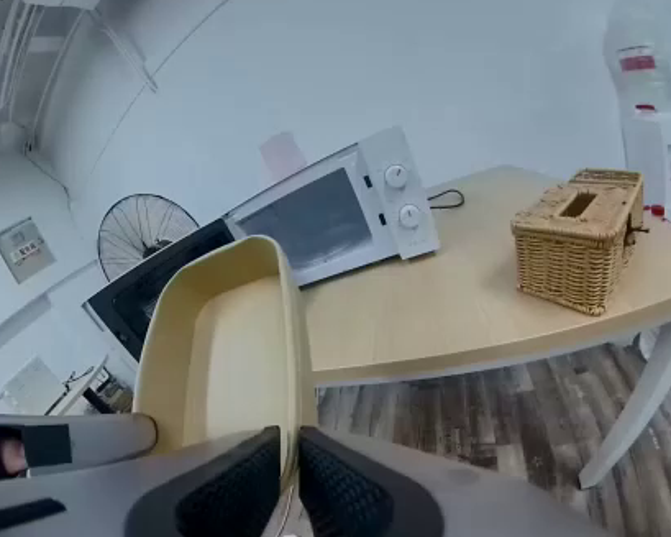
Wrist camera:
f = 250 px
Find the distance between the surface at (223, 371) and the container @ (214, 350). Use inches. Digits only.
0.8
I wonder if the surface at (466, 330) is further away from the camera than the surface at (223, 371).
Yes
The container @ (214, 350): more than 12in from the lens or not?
No
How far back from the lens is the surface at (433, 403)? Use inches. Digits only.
39.7
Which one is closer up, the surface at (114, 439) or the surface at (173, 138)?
surface at (114, 439)
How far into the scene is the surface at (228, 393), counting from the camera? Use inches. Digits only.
5.6
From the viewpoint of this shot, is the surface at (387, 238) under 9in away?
No
